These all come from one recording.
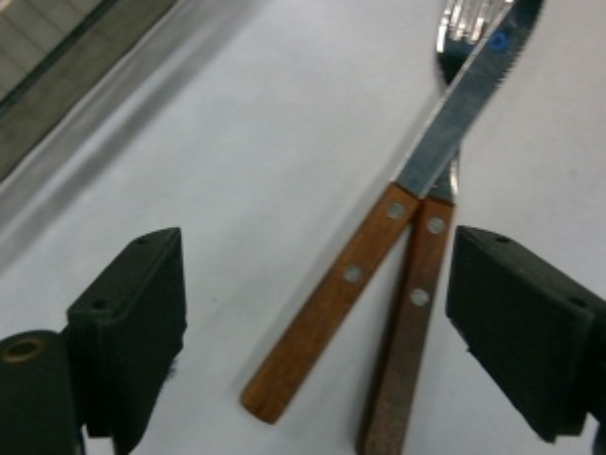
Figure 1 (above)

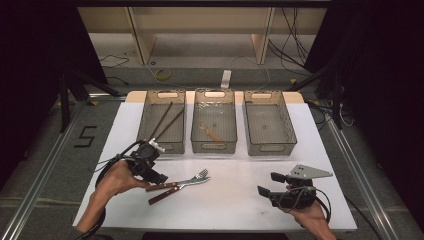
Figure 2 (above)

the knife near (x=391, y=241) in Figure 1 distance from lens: 16.3 centimeters
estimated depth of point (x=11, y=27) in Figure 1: 16.1 centimeters
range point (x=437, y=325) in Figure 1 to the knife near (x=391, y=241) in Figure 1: 3.9 centimeters
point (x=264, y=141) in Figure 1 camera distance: 16.9 centimeters
